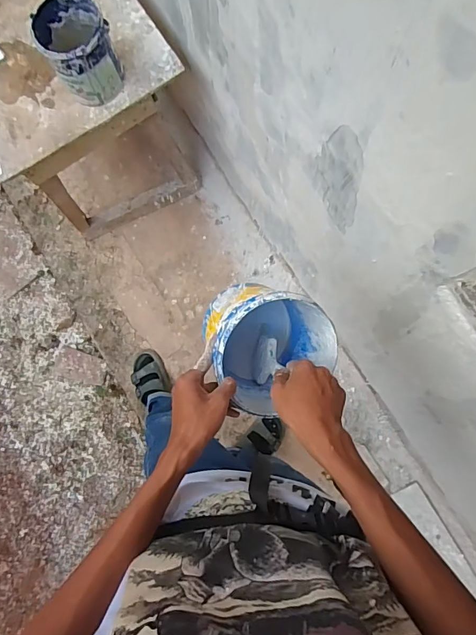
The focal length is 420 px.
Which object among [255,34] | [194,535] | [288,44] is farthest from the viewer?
[255,34]

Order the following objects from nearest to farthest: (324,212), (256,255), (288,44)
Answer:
(288,44) → (324,212) → (256,255)

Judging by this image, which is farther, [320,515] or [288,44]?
[288,44]

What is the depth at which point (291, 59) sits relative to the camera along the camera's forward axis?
2.328 ft

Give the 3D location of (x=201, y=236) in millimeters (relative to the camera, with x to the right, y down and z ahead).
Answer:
(-137, -296, 1533)

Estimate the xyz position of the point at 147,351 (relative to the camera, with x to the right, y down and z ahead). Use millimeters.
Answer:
(-322, 123, 1465)

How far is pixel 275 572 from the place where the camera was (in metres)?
0.346

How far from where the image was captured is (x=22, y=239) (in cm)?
164.8

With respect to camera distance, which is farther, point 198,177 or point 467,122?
point 198,177

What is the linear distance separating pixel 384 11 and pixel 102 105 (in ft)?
2.536

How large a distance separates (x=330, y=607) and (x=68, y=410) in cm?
142.9

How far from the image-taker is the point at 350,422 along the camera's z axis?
55.32 inches

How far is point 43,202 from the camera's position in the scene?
1592 mm

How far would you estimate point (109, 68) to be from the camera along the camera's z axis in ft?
3.171

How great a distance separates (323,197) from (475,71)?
18.74 inches

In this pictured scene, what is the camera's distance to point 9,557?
4.746ft

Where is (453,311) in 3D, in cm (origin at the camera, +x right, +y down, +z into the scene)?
(35.8, -0.8, 70.6)

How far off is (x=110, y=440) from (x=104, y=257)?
68.5 centimetres

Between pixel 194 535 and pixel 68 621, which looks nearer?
pixel 68 621

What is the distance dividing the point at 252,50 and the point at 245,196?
59.7 cm

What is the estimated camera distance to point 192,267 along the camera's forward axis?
1520 mm

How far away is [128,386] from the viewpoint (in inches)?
58.60

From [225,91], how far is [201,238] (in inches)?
21.78
